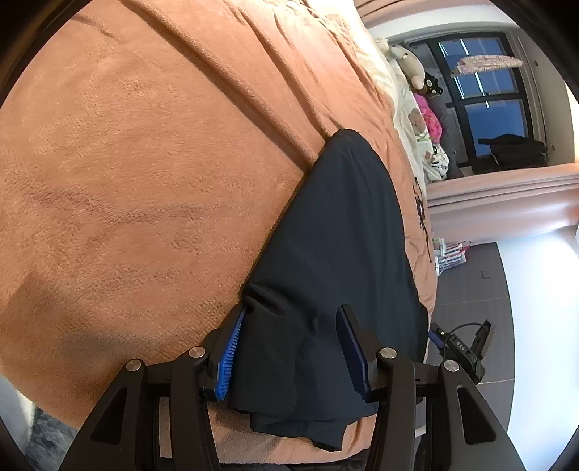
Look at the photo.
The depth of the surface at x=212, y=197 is 11.4 cm.
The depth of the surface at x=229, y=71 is 12.6 cm.
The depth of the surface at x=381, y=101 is 60.6 cm.
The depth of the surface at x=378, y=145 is 45.9 cm.
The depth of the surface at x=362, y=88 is 44.3 cm.
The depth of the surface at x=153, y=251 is 8.5 cm.
